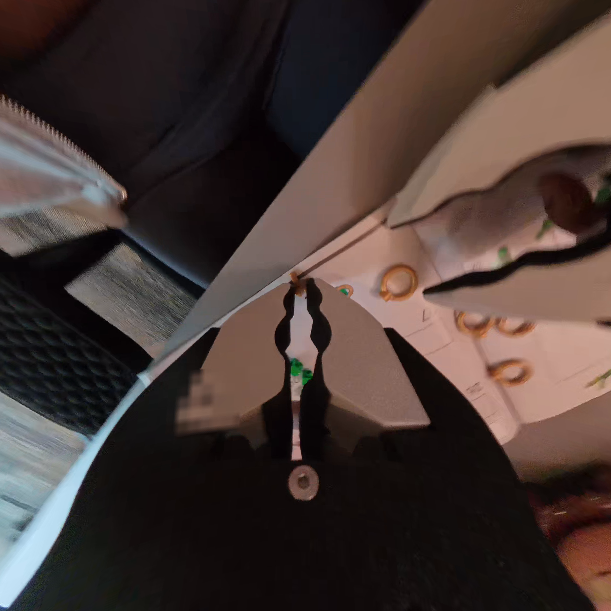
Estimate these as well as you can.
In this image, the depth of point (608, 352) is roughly 15.0 cm.
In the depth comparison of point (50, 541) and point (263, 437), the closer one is point (263, 437).
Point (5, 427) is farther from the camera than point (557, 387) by 104.9 cm.
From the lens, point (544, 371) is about 15.7 cm away.
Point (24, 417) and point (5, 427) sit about 13.9 cm from each other.
